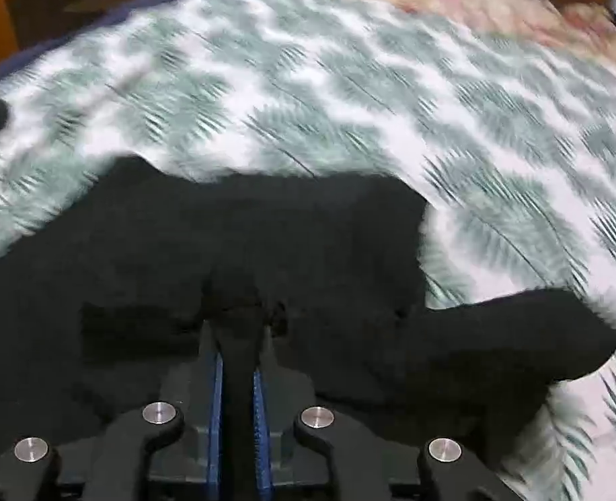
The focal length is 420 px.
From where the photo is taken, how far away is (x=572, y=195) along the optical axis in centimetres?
41.2

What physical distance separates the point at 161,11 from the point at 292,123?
54.6cm

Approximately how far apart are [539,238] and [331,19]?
1.956 feet

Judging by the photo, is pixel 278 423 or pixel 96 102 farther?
pixel 96 102

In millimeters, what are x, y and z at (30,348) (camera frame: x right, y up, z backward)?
(-152, -58, -189)

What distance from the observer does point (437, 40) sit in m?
0.706

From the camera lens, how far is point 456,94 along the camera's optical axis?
537mm

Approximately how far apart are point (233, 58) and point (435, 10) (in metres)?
0.645

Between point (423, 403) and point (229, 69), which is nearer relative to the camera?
point (423, 403)

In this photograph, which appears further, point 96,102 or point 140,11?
point 140,11

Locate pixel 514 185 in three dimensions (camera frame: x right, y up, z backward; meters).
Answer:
(0.232, 0.067, -0.415)

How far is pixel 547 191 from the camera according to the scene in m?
0.414

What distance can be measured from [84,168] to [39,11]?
3.713ft

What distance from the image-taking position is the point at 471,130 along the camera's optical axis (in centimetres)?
47.7

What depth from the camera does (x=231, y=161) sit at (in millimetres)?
401

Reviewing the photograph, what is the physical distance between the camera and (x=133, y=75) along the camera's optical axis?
495 mm

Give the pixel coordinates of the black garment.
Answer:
(177, 251)

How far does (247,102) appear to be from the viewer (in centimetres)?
47.8
